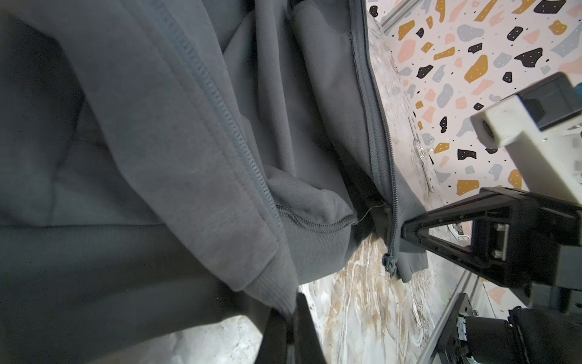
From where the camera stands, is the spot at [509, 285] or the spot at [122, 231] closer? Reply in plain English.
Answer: The closer one is the spot at [122, 231].
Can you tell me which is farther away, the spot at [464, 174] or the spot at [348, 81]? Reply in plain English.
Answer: The spot at [464, 174] is deeper.
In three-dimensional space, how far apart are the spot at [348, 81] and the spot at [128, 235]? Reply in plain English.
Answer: Straight line: 18.7 centimetres.
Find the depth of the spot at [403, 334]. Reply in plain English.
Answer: 25.2 centimetres from the camera.
